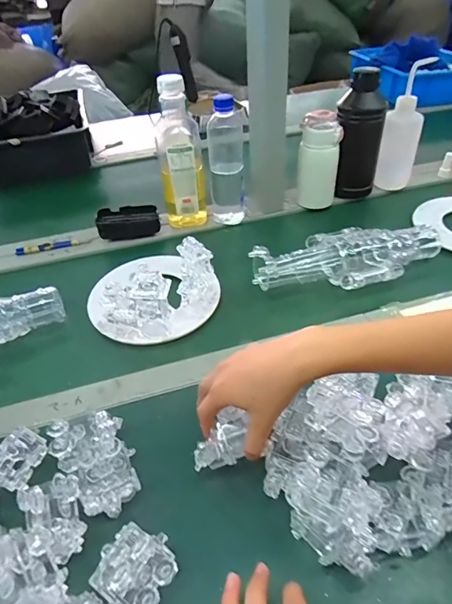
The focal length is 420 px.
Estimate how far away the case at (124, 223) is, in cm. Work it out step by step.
Edge pixels: (95, 225), (159, 219)
Real size ≈ 11.6 cm
Size in the image = √((159 - 95)² + (225 - 219)²) = 64 px
Depth = focal length · real size / size in the image = 420 · 11.6 / 64 = 76.1 cm
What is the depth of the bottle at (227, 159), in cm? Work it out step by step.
Edge pixels: (224, 93), (226, 225)
Real size ≈ 23.2 cm
Size in the image = √((226 - 224)² + (225 - 93)²) = 132 px
Depth = focal length · real size / size in the image = 420 · 23.2 / 132 = 73.8 cm
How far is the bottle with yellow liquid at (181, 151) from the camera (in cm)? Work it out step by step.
Edge pixels: (169, 73), (189, 227)
Real size ≈ 26.5 cm
Size in the image = √((189 - 169)² + (227 - 73)²) = 155 px
Depth = focal length · real size / size in the image = 420 · 26.5 / 155 = 71.8 cm
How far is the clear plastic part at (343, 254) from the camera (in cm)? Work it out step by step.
Edge pixels: (252, 280), (441, 243)
Real size ≈ 29.0 cm
Size in the image = √((441 - 252)² + (280 - 243)²) = 193 px
Depth = focal length · real size / size in the image = 420 · 29.0 / 193 = 63.1 cm
